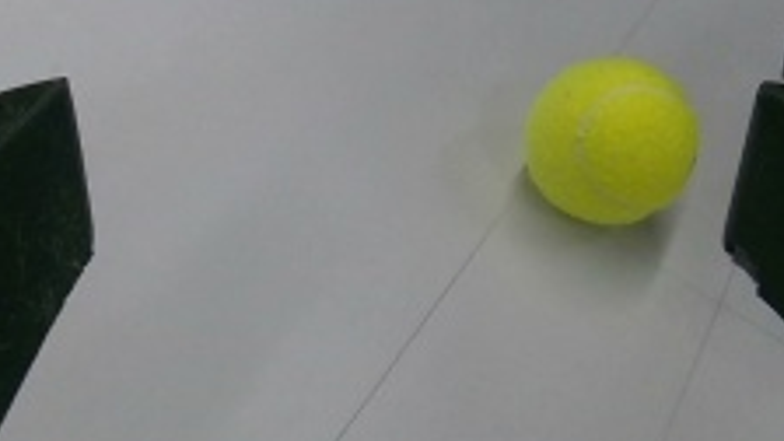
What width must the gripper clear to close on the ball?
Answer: About 6.3 cm
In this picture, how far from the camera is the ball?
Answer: About 27.8 cm
